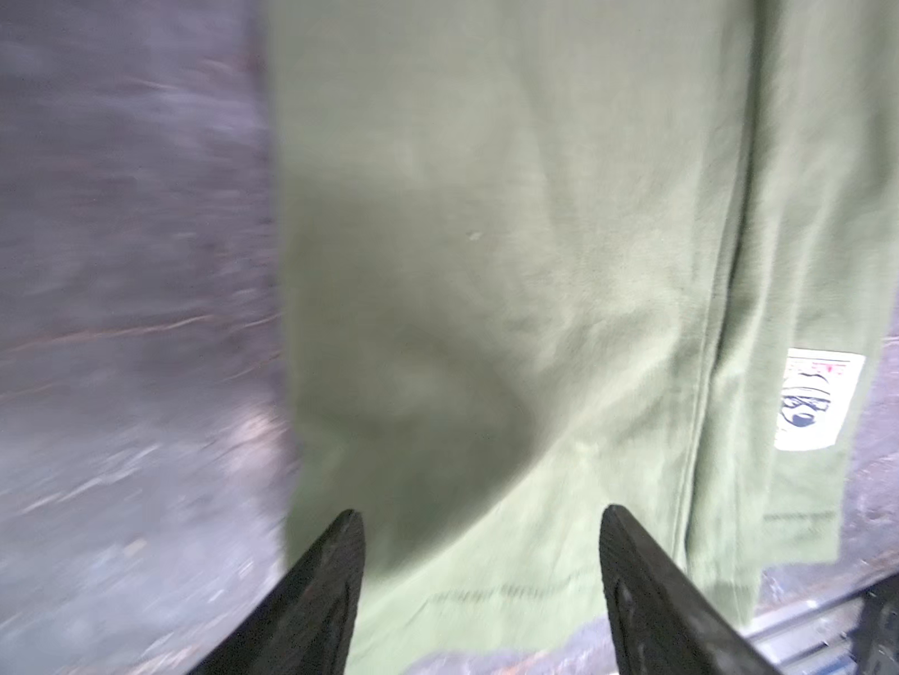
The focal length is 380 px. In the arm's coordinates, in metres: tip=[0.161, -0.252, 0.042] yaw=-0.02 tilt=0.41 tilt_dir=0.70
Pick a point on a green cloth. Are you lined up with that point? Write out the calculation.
Green cloth: pixel (594, 200)
Where the gripper would land: (448, 473)
Offset right in the image ≈ 0.045 m
Offset up in the image ≈ 0.081 m
Image right, in the arm's axes = (cos(yaw), sin(yaw)) = (cos(-0.02), sin(-0.02)) = (1.000, -0.020)
Image up, in the arm's axes = (-sin(yaw), cos(yaw)) = (0.020, 1.000)
Move = offset right × image right + offset up × image up = 0.045 × (1.000, -0.020) + 0.081 × (0.020, 1.000) = (0.047, 0.080) m
New position = tip + move = (0.161, -0.252) + (0.047, 0.080) = (0.208, -0.172) m
Distance to move = √(0.047² + 0.080²) = 0.093 m
Lined up (within 0.02 m)? 0.093 ≥ 0.02, so no
